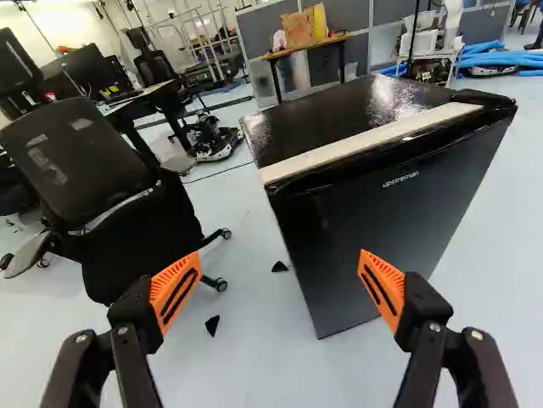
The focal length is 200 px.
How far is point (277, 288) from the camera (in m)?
1.050
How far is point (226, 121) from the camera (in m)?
3.472
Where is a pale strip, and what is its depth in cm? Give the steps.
Pixel: (325, 155)
Endpoints: (261, 177), (470, 104)
Size in pixels = √((470 - 261)² + (177 - 104)²) = 221 px
Actual size ≈ 40.3 cm
Depth = focal length · actual size / size in pixels = 200 · 40.3 / 221 = 36.5 cm
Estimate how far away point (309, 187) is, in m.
0.324
